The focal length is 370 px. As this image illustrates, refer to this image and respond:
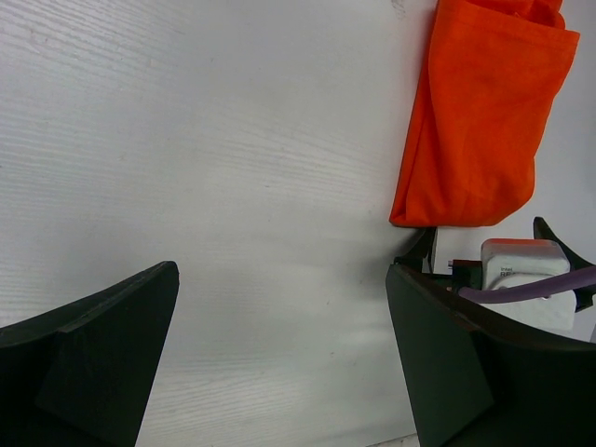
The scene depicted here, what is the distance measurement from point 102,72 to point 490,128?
305mm

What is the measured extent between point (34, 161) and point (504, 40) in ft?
1.152

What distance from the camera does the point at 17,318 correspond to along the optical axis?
0.215 m

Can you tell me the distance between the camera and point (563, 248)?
289 millimetres

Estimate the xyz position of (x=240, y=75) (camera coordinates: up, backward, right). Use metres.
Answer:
(0.105, -0.248, -0.037)

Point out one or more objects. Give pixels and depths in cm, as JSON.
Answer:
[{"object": "folded orange knit t-shirt", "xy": [480, 112], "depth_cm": 31.4}]

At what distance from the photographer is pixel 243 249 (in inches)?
10.95

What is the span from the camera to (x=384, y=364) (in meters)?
0.388

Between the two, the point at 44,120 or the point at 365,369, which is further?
the point at 365,369

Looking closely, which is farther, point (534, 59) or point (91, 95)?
point (534, 59)

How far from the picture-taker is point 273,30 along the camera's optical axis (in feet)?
0.828

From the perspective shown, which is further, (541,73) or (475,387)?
(541,73)

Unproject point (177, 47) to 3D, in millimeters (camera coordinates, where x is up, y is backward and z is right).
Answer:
(114, -225, -73)

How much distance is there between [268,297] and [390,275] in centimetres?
17.0

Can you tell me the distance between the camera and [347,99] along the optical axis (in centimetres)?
29.5

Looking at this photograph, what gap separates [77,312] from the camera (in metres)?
0.091

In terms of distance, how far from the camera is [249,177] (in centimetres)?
26.8

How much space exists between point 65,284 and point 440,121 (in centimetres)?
30.5
